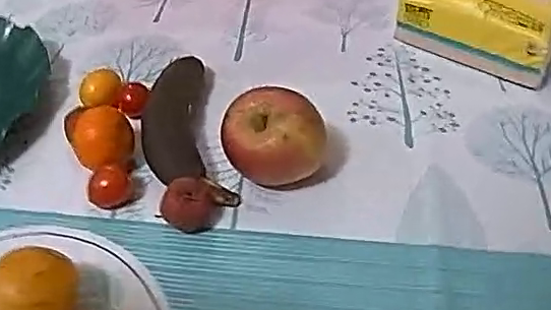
gripper opening for the apple near (272, 134) - 0.07 m
distance from camera to the dark cucumber - 0.43 m
the apple near (272, 134) distance from lens - 0.38 m
